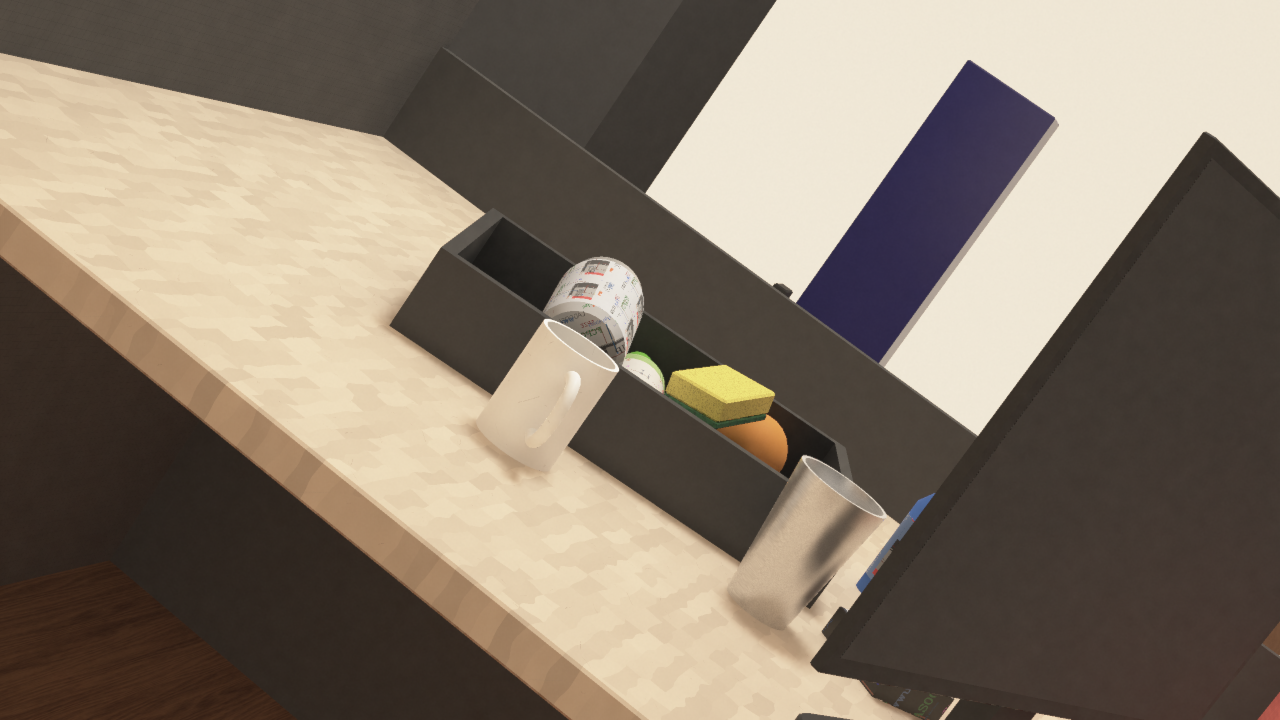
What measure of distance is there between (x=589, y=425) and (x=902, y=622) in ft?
1.608

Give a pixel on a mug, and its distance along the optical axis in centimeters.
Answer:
[546,395], 133.2 centimeters

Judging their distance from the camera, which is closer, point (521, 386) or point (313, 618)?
point (521, 386)

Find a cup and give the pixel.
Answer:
(803, 543)

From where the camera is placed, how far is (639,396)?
1.452 meters

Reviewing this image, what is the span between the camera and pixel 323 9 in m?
1.856

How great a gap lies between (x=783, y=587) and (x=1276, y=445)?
35.9 centimetres

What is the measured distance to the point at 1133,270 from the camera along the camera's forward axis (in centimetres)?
94.9

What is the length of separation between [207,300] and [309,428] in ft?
0.502

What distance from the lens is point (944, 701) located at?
4.570 ft

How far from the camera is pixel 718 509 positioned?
146.5cm

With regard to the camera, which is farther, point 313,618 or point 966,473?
point 313,618

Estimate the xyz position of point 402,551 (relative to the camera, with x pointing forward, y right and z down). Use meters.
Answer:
(1.088, -0.139, 0.112)

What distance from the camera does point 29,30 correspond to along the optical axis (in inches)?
58.05

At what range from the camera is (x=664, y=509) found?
4.815 ft

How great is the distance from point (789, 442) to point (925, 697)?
0.407m

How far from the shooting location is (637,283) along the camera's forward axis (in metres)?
1.586

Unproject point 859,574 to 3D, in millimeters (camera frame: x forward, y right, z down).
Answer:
(1688, 199, 194)

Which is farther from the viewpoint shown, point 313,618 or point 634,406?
point 313,618
